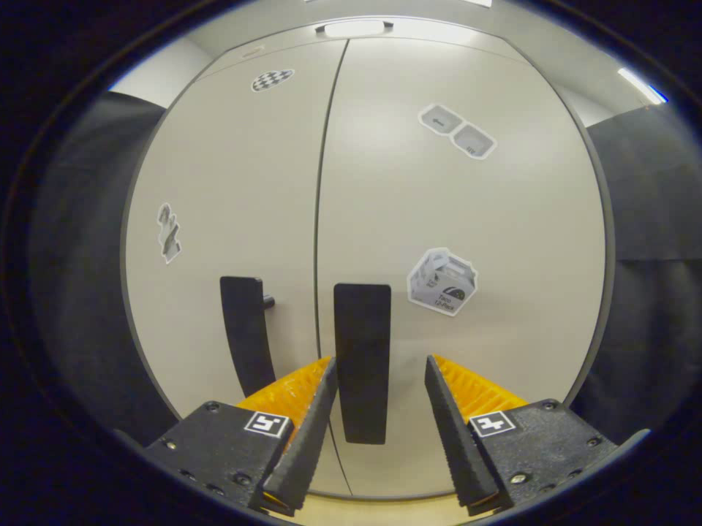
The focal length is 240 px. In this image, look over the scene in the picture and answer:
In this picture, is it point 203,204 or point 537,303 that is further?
point 203,204

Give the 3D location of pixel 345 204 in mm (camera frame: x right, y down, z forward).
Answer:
(-4, -45, 154)

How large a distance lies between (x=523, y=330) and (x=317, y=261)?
16.5 centimetres

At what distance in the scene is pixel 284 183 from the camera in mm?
160

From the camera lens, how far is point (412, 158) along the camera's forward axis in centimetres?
14.7

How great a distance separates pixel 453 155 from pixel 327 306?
0.152 m

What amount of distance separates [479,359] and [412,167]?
0.548ft

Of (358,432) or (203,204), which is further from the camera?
(203,204)

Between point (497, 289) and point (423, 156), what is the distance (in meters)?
0.120

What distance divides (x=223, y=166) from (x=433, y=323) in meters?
0.220

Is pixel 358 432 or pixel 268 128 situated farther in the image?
pixel 268 128

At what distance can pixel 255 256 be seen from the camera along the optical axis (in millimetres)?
162

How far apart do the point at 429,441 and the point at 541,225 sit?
236mm

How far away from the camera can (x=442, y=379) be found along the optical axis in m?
0.101

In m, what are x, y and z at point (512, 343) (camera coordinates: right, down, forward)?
(0.122, 0.070, 0.137)

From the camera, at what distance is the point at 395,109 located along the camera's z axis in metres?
0.149

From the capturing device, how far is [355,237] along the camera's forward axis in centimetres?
15.3

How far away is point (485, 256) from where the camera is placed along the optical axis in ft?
0.462

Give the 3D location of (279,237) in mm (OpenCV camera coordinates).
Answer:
(-51, -20, 160)

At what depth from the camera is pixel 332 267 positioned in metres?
0.156

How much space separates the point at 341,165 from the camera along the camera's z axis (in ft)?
0.506
